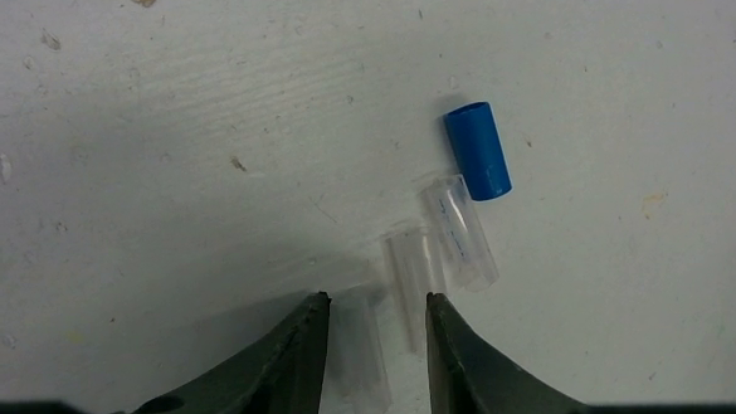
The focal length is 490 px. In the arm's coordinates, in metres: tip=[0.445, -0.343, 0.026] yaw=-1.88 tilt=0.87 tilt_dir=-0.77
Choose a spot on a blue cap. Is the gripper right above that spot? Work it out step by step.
Blue cap: pixel (471, 127)
Going straight down, the gripper lands at: (366, 288)
Offset right in the picture ≈ 0.032 m
Offset up in the picture ≈ 0.052 m
Picture right, in the arm's axes = (cos(yaw), sin(yaw)) = (cos(-1.88), sin(-1.88)) = (-0.304, -0.953)
Picture up, in the arm's axes = (-sin(yaw), cos(yaw)) = (0.953, -0.304)
Move = offset right · picture right + offset up · picture up = 0.032 · (-0.304, -0.953) + 0.052 · (0.953, -0.304) = (0.040, -0.046) m
Goal = tip + move = (0.445, -0.343) + (0.040, -0.046) = (0.485, -0.389) m
Length of the move = √(0.040² + (-0.046)²) = 0.061 m
Lined up (within 0.02 m)? 0.061 ≥ 0.02, so no
